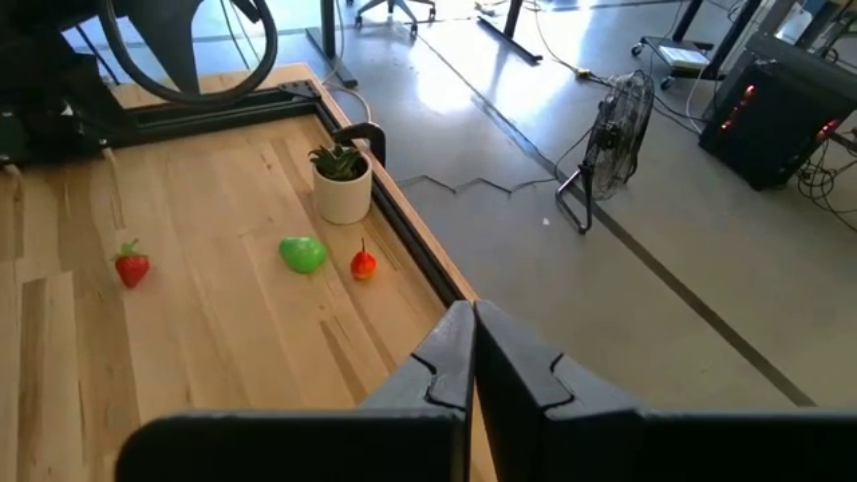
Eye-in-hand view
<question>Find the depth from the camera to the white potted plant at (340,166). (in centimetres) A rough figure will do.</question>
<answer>55cm</answer>
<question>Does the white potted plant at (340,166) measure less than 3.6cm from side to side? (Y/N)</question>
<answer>N</answer>
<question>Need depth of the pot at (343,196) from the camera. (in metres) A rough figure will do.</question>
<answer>0.55m</answer>
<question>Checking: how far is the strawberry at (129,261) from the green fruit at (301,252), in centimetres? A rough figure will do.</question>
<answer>18cm</answer>
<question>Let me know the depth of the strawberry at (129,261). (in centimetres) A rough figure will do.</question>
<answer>47cm</answer>
